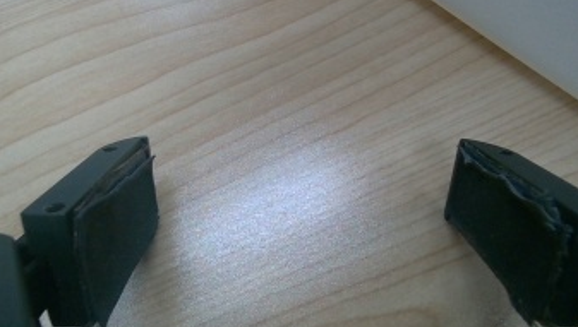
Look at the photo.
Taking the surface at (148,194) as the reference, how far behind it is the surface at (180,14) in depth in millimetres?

The surface at (180,14) is more remote from the camera than the surface at (148,194) by 58 mm.

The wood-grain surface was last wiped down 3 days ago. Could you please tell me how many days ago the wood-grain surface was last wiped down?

3 days ago.

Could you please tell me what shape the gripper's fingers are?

They are blocky, with angled tips.

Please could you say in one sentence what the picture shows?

The picture shows an open dark gripper over an empty wood-grain surface, with part of something pale in the top right corner.

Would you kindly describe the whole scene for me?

Two dark gripper fingers sit at the left and right edges, held open above a light wood-grain surface. The surface between them is empty, with a soft bright reflection near the middle. A plain pale object or panel is partly visible in the top right corner.

